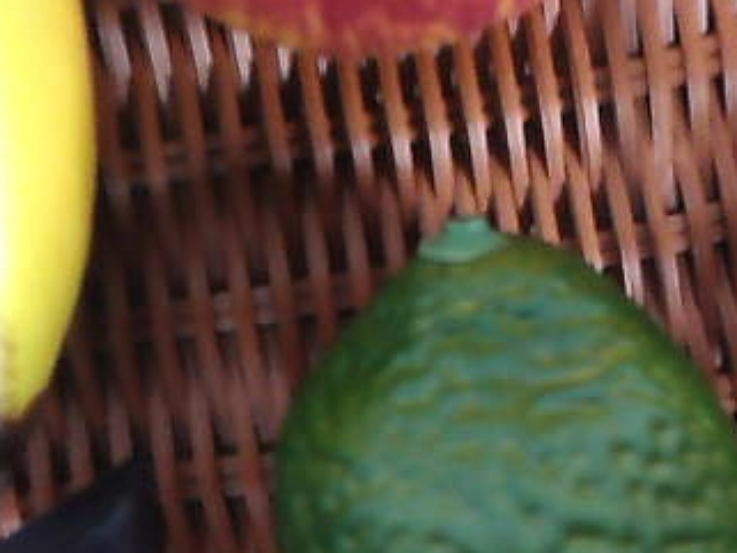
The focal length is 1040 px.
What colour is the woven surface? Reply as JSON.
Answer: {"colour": "brown"}
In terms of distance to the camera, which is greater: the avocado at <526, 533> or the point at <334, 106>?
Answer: the point at <334, 106>
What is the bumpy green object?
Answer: It looks like an avocado, possibly a fake one.
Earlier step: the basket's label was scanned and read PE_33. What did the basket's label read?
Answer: The basket's label read PE_33.
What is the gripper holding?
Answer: Nothing that can be seen
